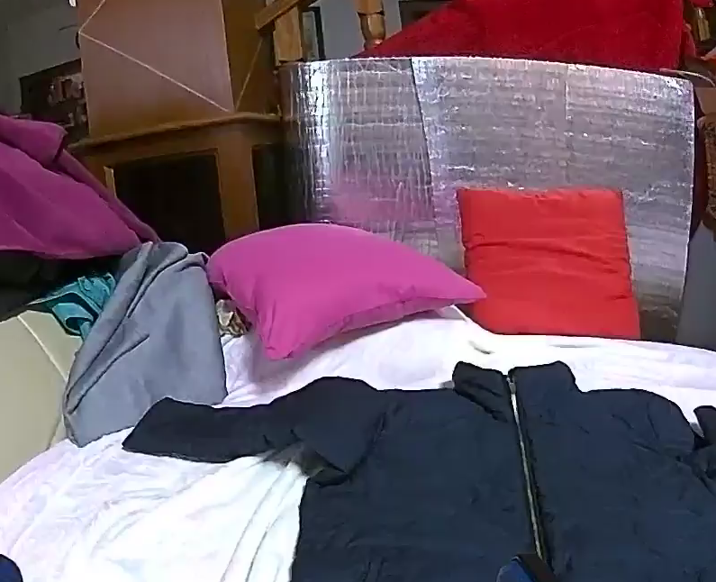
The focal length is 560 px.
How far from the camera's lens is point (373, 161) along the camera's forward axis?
1.360 metres

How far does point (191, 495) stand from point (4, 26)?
17.916 ft

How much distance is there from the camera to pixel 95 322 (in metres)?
0.836

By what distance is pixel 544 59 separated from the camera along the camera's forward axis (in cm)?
122.0

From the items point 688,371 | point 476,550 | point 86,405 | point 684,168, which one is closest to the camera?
point 476,550

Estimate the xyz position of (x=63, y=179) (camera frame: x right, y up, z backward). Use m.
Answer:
(-0.492, 0.211, -0.844)

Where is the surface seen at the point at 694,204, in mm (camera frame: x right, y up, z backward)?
(849, 254, -1193)

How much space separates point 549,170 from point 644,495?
0.927 metres

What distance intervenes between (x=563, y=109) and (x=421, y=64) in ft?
1.156

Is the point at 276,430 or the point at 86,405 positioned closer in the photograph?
the point at 276,430

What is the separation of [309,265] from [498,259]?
510mm

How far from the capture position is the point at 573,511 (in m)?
0.519

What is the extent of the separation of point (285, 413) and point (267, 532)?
6.59 inches

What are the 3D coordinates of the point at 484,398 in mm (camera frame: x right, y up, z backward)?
(179, -144, -750)

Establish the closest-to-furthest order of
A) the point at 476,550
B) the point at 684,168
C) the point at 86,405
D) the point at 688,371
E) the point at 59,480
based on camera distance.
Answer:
the point at 476,550, the point at 59,480, the point at 86,405, the point at 688,371, the point at 684,168

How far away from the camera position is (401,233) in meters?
1.401

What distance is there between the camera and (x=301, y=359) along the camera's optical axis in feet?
3.051

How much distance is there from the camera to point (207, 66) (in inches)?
44.76

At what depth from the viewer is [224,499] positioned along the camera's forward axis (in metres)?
0.577

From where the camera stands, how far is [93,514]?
0.549 metres

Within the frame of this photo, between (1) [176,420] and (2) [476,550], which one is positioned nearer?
(2) [476,550]

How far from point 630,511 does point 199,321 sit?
2.387 ft
